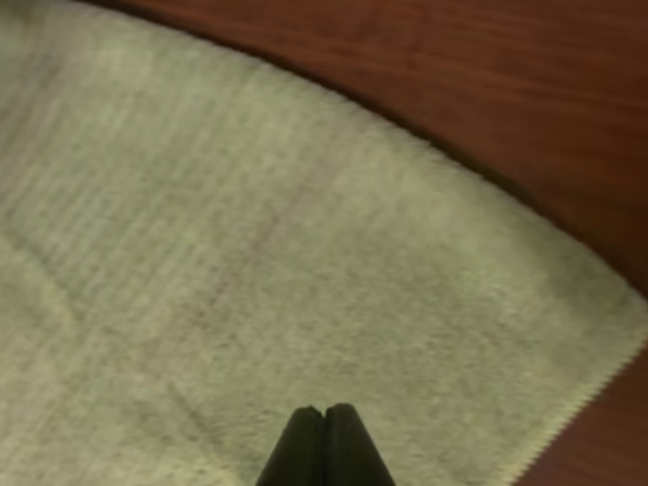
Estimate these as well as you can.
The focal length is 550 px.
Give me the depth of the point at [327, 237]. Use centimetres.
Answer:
about 21.6 cm
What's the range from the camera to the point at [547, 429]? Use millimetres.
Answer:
about 190 mm
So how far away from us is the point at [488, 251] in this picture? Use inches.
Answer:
about 8.0 in
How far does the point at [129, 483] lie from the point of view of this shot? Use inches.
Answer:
about 8.6 in
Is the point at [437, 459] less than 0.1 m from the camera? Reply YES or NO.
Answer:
NO
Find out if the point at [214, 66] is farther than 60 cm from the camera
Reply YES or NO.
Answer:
NO
